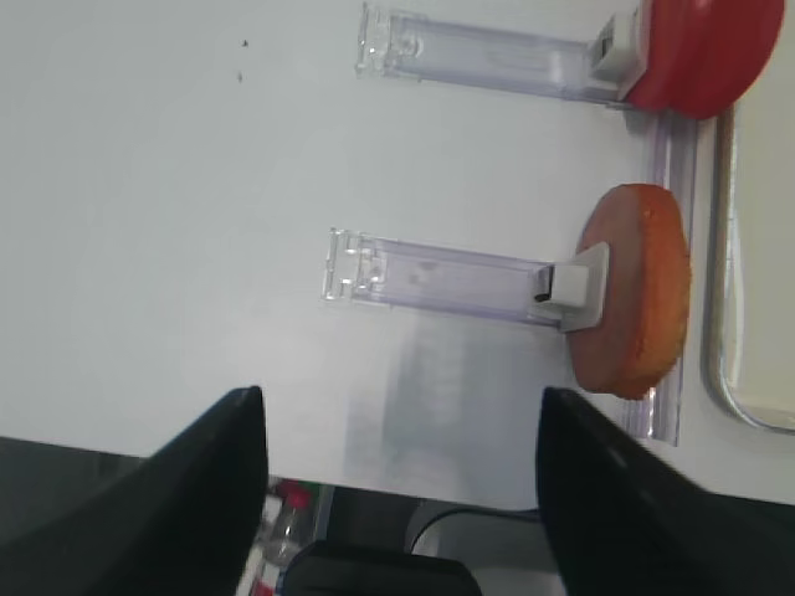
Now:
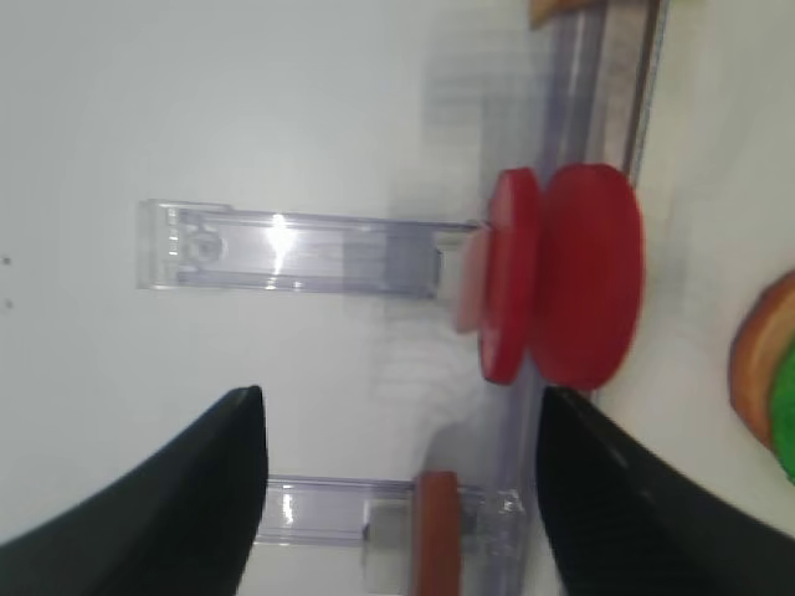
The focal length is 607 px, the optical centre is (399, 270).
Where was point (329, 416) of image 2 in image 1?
[492, 195]
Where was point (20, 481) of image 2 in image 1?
[208, 234]
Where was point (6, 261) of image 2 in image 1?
[245, 43]
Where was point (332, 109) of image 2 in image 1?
out of view
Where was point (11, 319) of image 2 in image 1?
[236, 90]
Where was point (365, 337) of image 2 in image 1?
[527, 129]
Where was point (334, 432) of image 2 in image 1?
[495, 210]
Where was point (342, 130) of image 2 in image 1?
out of view
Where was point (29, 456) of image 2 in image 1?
[222, 211]
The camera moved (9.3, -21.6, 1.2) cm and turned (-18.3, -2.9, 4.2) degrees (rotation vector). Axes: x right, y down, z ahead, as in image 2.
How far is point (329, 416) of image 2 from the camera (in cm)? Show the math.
Match in image 1: (492, 195)
Lens distortion: small
With the camera's turn undone = (492, 195) rotated by (18.3, 2.9, -4.2) degrees = (521, -28)
Shift in y = -28 - 416 = -444 px
Pixels from centre = -28 - 270 = -298 px
Depth = (focal length · move down - pixels from centre · move ahead) / shift = (607 · (-21.6) - (-298) · 1.2) / (-444) = (-13111.2 - (-357.6)) / (-444) = -12753.6 / (-444) = 28.7 cm
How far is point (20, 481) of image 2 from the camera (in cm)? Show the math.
Match in image 1: (208, 234)
Lens distortion: small
With the camera's turn undone = (208, 234) rotated by (18.3, 2.9, -4.2) degrees = (220, 45)
Shift in y = 45 - 481 = -436 px
Pixels from centre = 45 - 270 = -225 px
Depth = (focal length · move down - pixels from centre · move ahead) / shift = (607 · (-21.6) - (-225) · 1.2) / (-436) = (-13111.2 - (-270)) / (-436) = -12841.2 / (-436) = 29.5 cm
